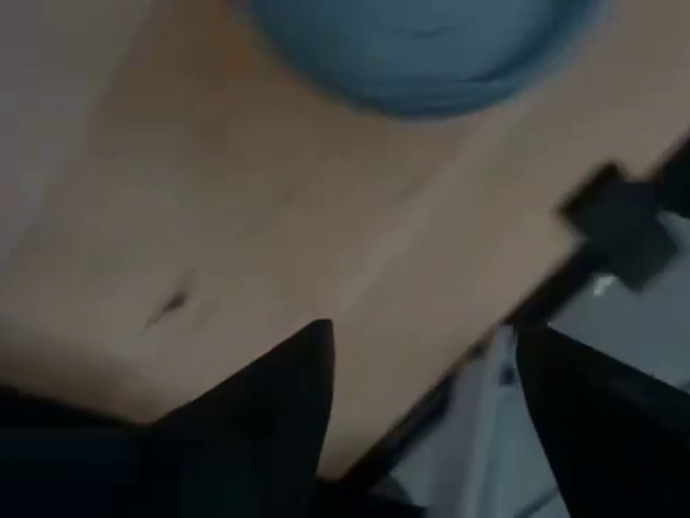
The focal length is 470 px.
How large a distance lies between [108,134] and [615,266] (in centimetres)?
17.1

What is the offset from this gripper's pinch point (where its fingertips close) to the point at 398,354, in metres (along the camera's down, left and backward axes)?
(0.017, -0.001, -0.073)

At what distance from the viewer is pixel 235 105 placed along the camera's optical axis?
0.124 meters

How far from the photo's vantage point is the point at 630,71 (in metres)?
0.135

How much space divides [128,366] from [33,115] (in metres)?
0.083

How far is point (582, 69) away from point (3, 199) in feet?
0.537

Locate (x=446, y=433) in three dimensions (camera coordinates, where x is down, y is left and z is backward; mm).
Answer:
(69, -41, -181)

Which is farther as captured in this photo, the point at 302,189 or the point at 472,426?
the point at 472,426

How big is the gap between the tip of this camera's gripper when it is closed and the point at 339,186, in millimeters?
57

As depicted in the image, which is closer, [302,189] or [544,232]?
[302,189]

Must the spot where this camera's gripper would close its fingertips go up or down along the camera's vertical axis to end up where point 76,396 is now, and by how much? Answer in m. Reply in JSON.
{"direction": "down", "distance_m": 0.027}

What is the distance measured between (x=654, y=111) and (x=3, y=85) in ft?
0.597

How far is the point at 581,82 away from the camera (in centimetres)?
13.4

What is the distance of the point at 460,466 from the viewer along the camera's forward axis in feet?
0.538

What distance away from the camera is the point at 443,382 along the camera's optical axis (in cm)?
19.3

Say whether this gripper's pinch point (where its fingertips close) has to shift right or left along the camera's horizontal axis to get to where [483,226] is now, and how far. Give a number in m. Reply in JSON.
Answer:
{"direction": "right", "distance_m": 0.027}

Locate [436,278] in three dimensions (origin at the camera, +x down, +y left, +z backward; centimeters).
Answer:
(0.7, -3.3, -16.4)

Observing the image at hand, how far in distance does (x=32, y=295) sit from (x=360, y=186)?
101 mm

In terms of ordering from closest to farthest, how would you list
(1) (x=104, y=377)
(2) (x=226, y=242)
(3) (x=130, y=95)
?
(3) (x=130, y=95)
(2) (x=226, y=242)
(1) (x=104, y=377)

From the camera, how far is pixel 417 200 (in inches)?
5.77

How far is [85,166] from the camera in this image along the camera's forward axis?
0.127 metres

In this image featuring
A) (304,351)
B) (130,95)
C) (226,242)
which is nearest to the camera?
(304,351)

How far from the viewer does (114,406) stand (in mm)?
173

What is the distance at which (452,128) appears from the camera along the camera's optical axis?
136 millimetres

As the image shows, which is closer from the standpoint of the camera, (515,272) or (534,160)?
(534,160)

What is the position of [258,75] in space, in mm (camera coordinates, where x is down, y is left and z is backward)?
(-47, 22, -121)

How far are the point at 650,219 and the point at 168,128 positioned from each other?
0.160m
